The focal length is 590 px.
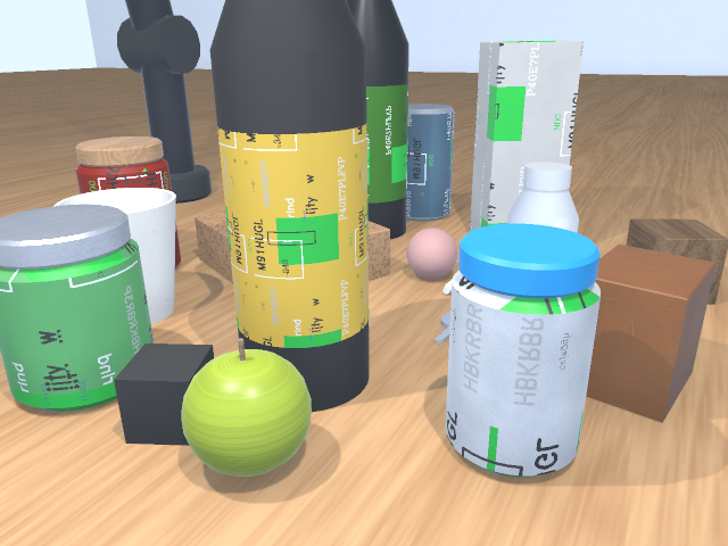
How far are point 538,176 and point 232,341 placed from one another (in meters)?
0.230

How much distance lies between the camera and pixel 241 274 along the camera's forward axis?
0.307 metres

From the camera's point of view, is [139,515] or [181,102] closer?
[139,515]

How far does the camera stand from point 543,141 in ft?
1.684

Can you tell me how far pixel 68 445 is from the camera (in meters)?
0.300

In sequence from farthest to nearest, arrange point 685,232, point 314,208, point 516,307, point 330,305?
point 685,232 > point 330,305 > point 314,208 > point 516,307

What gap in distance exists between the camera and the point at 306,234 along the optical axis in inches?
11.33

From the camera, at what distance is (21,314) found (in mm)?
300

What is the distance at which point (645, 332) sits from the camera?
0.303 metres

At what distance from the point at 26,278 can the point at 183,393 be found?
0.321 ft

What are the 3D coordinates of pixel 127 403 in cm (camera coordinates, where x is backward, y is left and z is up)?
(-29.2, 11.6, -6.4)

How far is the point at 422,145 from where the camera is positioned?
62.9cm

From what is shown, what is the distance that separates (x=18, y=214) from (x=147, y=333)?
0.098m

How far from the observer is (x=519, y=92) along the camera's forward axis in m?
0.497

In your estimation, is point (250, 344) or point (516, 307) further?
point (250, 344)

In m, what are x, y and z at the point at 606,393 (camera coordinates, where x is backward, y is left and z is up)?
(-0.326, -0.134, -0.066)

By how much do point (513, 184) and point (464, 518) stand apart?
342 mm

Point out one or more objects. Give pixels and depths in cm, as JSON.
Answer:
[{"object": "jar", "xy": [69, 304], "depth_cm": 30.2}, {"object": "box", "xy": [647, 328], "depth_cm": 30.1}, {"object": "ball", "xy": [431, 253], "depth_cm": 47.8}]
